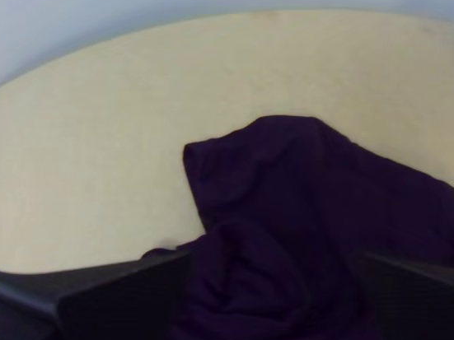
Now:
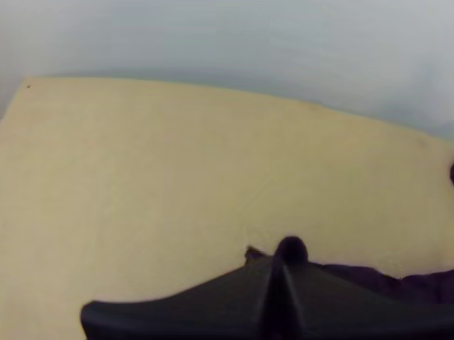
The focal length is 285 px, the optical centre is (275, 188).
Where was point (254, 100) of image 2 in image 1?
[181, 29]
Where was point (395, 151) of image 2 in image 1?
[389, 43]
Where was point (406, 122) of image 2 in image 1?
[401, 9]
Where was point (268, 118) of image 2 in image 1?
[199, 46]
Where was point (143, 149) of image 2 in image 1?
[58, 137]
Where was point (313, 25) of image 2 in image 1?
out of view
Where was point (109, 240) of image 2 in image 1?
[40, 253]
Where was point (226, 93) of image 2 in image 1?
[146, 35]
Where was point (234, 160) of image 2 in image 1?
[155, 112]
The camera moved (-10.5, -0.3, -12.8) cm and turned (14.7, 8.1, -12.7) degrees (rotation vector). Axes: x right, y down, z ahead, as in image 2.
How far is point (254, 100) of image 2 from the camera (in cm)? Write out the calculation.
Match in image 1: (181, 29)
Lens distortion: too large to triangulate
Depth by eye ≈ 50.9 cm
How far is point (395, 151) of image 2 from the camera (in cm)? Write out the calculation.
Match in image 1: (389, 43)
Lens distortion: too large to triangulate
Depth by eye ≈ 58.1 cm
